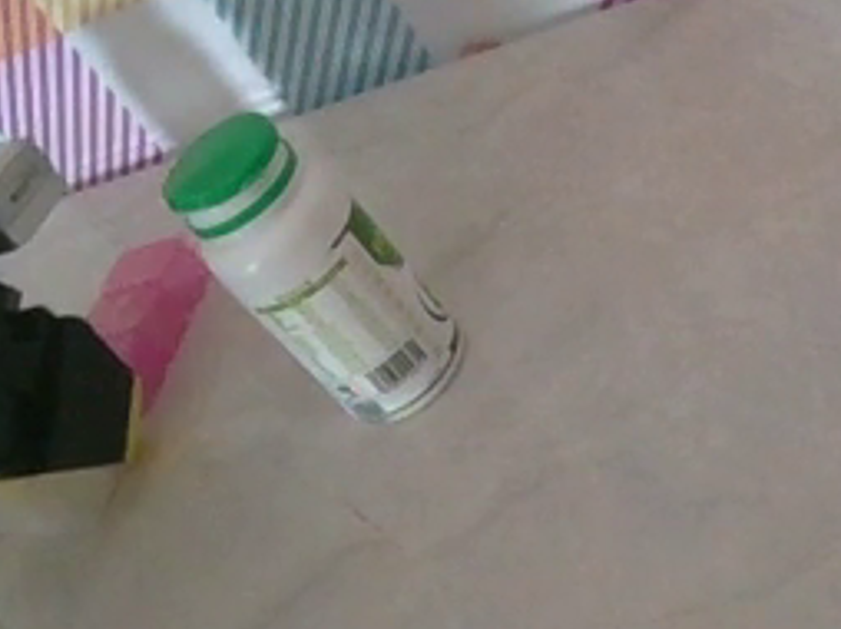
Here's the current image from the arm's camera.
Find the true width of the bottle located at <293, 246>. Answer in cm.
About 4.7 centimeters
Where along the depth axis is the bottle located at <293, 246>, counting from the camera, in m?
About 0.396 meters
